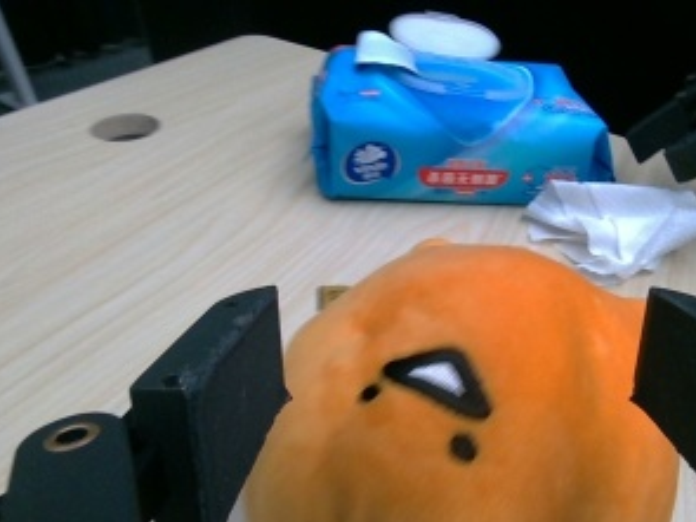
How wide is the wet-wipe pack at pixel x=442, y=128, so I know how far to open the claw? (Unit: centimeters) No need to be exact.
10 cm
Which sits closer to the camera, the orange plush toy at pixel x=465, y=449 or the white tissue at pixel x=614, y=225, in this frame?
The orange plush toy is closer to the camera.
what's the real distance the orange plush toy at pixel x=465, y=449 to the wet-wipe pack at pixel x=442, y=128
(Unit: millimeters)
I get 249 mm.
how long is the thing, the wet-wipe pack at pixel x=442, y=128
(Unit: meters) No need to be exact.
Estimated 0.19 m.
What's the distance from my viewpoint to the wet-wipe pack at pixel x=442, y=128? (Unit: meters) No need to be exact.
The camera is 0.32 m from the wet-wipe pack at pixel x=442, y=128.
